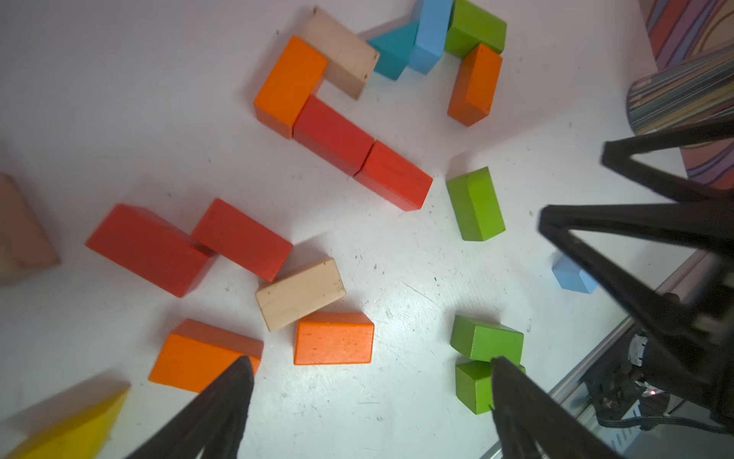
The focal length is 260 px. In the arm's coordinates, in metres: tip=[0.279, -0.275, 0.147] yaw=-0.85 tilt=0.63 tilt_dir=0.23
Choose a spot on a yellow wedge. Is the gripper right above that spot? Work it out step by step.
Yellow wedge: pixel (68, 428)
Going straight down, the gripper lands at: (324, 308)
Offset right in the image ≈ -0.144 m
Offset up in the image ≈ -0.053 m
Image right, in the arm's axes = (cos(yaw), sin(yaw)) = (cos(-0.85), sin(-0.85)) = (0.660, -0.751)
Image up, in the arm's axes = (-sin(yaw), cos(yaw)) = (0.751, 0.660)
Move = offset right × image right + offset up × image up = -0.144 × (0.660, -0.751) + (-0.053) × (0.751, 0.660) = (-0.135, 0.073) m
New position = tip + move = (0.279, -0.275) + (-0.135, 0.073) = (0.144, -0.202) m
Length of the move = √((-0.135)² + 0.073²) = 0.153 m
Lined up (within 0.02 m)? 0.153 ≥ 0.02, so no
